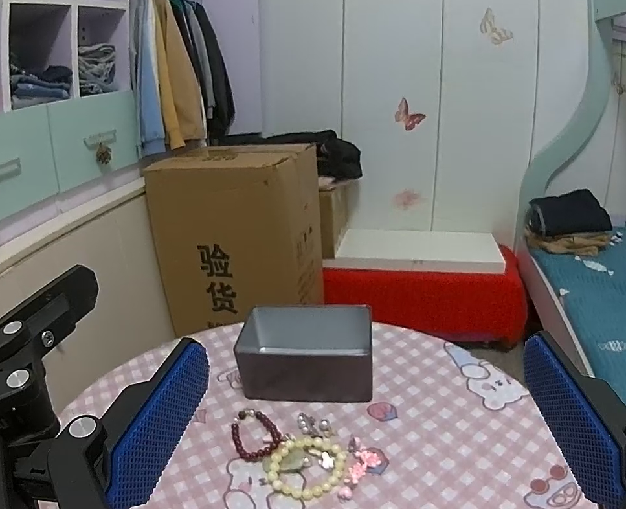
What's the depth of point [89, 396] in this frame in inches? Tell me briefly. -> Somewhere near 16.9 in.
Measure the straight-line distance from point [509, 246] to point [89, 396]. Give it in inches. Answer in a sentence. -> The distance is about 66.9 in.
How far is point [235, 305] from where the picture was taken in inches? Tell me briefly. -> Approximately 47.0 in.
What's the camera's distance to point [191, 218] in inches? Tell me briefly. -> Roughly 43.4 in from the viewpoint.
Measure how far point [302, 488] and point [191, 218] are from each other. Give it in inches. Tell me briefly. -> Just about 35.6 in.
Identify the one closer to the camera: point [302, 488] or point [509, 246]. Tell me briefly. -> Going with point [302, 488].
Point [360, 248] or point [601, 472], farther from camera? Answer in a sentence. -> I'd go with point [360, 248].
